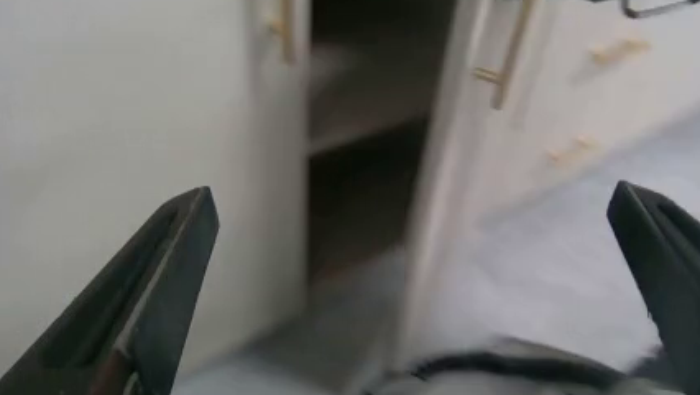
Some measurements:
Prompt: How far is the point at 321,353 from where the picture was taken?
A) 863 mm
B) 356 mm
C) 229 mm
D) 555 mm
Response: A

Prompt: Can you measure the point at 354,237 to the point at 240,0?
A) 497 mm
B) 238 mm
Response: A

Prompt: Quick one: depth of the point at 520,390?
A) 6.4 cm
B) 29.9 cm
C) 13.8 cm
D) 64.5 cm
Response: D

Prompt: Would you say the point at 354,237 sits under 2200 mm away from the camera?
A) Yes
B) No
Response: A

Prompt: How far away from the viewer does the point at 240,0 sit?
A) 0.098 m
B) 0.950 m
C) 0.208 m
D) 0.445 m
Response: D

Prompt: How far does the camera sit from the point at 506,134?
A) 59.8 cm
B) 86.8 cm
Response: B

